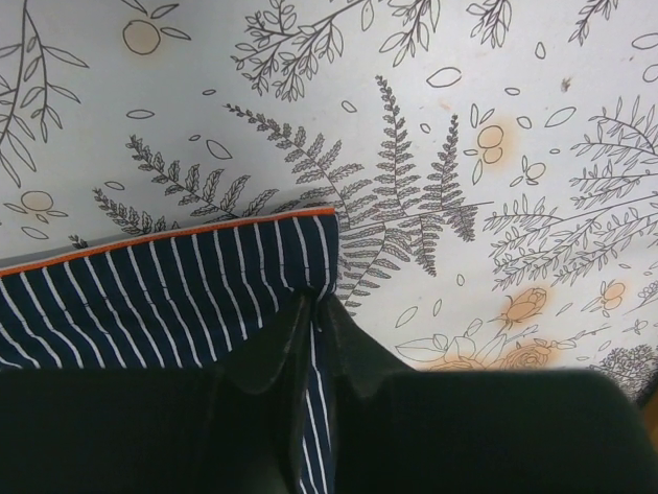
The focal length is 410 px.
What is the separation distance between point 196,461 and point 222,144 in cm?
9.9

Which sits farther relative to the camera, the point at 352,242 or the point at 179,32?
the point at 352,242

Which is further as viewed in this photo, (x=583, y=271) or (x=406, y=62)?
(x=583, y=271)

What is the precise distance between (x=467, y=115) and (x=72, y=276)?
5.28 inches

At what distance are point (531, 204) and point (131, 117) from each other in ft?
0.45

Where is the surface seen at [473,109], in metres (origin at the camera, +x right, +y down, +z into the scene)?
(0.045, -0.043, 0.128)

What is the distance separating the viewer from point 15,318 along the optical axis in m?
0.13

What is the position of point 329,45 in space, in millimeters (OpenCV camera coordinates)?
(0, -54, 110)

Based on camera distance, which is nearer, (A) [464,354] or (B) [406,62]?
(B) [406,62]

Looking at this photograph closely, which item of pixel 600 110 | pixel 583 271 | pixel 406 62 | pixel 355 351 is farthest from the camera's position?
pixel 583 271

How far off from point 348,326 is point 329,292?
1.67 inches

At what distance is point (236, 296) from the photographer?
0.14m

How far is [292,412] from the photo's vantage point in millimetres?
87

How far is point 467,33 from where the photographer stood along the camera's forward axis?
0.12 meters

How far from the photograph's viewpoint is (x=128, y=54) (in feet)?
0.33

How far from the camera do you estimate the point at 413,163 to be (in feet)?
0.44

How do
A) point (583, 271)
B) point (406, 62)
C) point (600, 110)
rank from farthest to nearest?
point (583, 271), point (600, 110), point (406, 62)

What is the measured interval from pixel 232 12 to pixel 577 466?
112mm

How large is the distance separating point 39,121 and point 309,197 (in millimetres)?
77

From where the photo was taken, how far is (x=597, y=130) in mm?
141

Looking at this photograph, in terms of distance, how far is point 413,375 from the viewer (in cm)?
3.4

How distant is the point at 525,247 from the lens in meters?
0.16

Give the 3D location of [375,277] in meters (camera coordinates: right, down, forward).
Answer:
(0.017, 0.011, 0.155)
